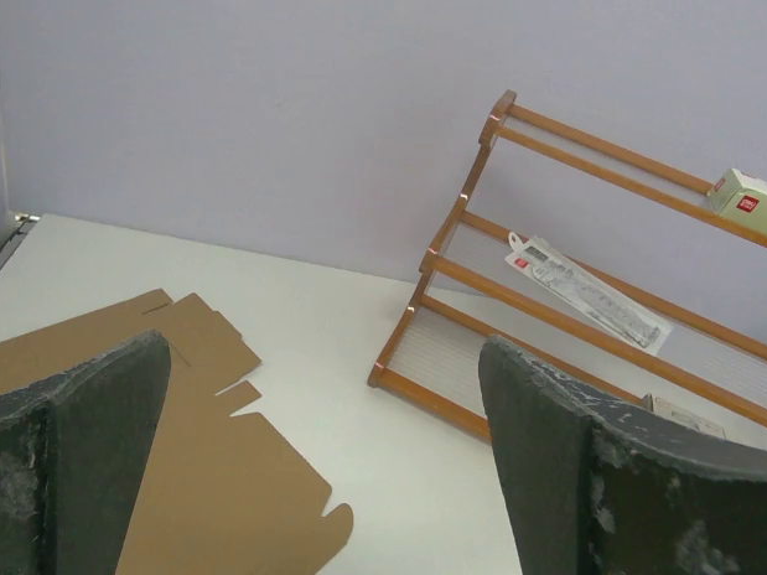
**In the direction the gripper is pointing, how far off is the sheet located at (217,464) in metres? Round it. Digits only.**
0.09

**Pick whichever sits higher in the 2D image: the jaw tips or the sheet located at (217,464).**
the jaw tips

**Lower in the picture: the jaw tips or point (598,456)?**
point (598,456)

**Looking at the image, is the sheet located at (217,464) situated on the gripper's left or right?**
left

